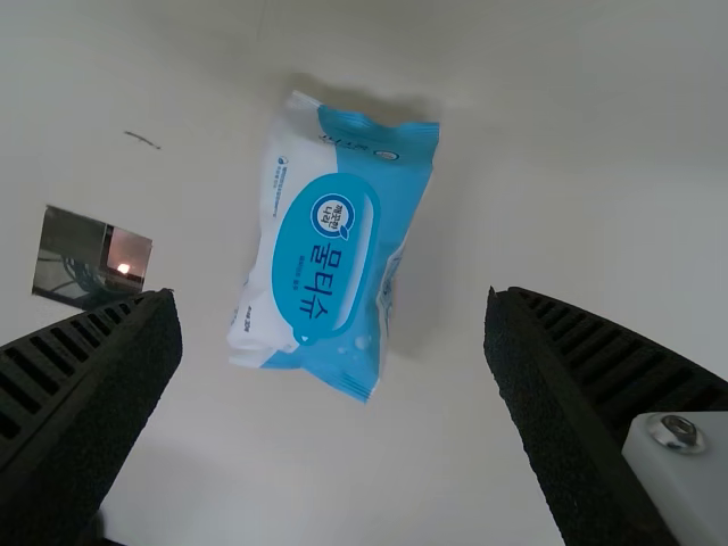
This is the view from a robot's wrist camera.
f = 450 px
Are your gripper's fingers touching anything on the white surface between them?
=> No, nothing is in contact with the fingers there.
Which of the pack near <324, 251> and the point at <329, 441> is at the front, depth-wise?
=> pack near <324, 251>
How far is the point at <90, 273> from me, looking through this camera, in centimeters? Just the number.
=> 28.1
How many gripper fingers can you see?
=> You can see two gripper fingers.
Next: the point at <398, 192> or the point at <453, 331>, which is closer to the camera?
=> point at <398, 192>
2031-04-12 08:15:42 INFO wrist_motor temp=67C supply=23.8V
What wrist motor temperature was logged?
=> The logged wrist motor temperature was 67C.
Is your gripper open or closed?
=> Open
